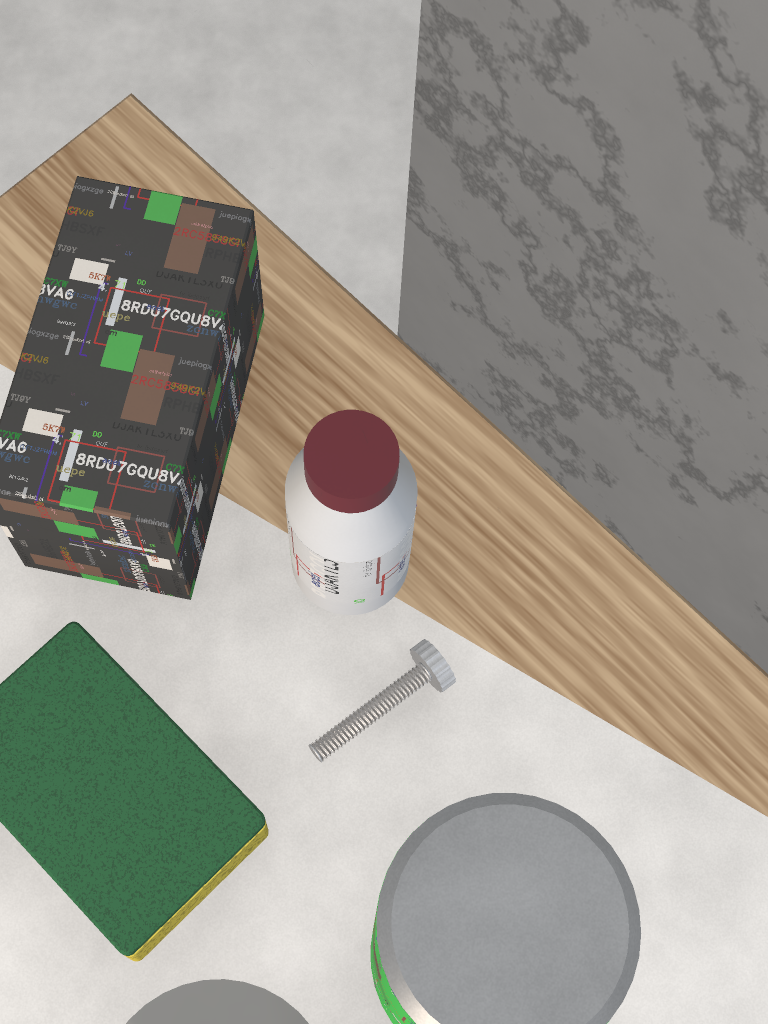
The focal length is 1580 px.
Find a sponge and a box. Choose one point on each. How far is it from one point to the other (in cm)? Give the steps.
Sponge: pixel (115, 794), depth ~ 52.6 cm
Box: pixel (130, 387), depth ~ 52.1 cm
Offset across the image ~ 13.5 cm
Depth offset = 52.6 - 52.1 = 0.5 cm
Straight-line distance = sqrt(offset across the image**2 + depth offset**2) = sqrt(13.5**2 + 0.5**2) = 13.5 cm
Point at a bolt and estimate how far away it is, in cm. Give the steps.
Position in the image: (389, 697)
Opposite edges: (314, 754), (443, 657)
Apparent span = sqrt((443 - 314)**2 + (754 - 657)**2) = 161 px
True span ~ 5.7 cm
Distance = focal length * true span / apparent span = 1580 * 5.7 / 161 = 55.9 cm
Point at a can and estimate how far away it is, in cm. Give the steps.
Position in the image: (505, 919)
Opposite edges: (377, 908), (638, 908)
Apparent span = 638 - 377 = 261 px
True span ~ 7.3 cm
Distance = focal length * true span / apparent span = 1580 * 7.3 / 261 = 44.2 cm
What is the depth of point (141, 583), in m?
0.573
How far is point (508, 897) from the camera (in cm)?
43.9
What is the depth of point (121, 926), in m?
0.511
